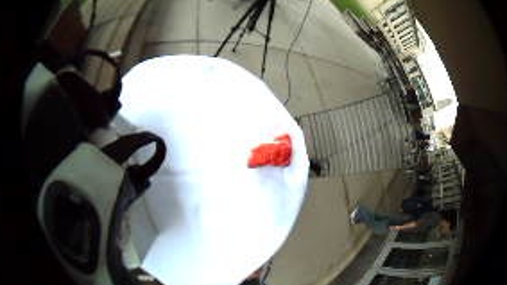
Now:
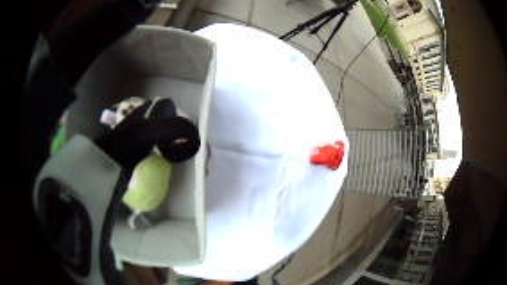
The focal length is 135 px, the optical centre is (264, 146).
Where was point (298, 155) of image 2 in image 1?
[235, 161]
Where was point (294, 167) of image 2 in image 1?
[236, 174]
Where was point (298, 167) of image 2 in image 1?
[240, 173]
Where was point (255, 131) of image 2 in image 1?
[181, 152]
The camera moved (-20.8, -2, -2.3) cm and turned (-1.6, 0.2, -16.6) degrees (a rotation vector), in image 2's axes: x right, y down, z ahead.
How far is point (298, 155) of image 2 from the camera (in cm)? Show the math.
In image 1: (235, 161)
Lens distortion: small
With the camera's turn undone = (235, 161) rotated by (1.6, -0.2, 16.6) degrees = (232, 148)
Parallax in x = 232 − 298 = -66 px
Pixels from centre = 232 − 264 = -32 px
Depth = (focal length × move right − pixels from centre × move ahead) ÷ parallax = (135 × (-20.8) − (-32) × (-2.3)) ÷ (-66) = (-2808 − 73.6) ÷ (-66) = -2881.6 ÷ (-66) = 43.7 cm
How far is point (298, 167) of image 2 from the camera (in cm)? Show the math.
In image 1: (240, 173)
Lens distortion: small
With the camera's turn undone = (240, 173) rotated by (1.6, -0.2, 16.6) degrees = (233, 161)
Parallax in x = 233 − 298 = -65 px
Pixels from centre = 233 − 264 = -31 px
Depth = (focal length × move right − pixels from centre × move ahead) ÷ parallax = (135 × (-20.8) − (-31) × (-2.3)) ÷ (-65) = (-2808 − 71.3) ÷ (-65) = -2879.3 ÷ (-65) = 44.3 cm
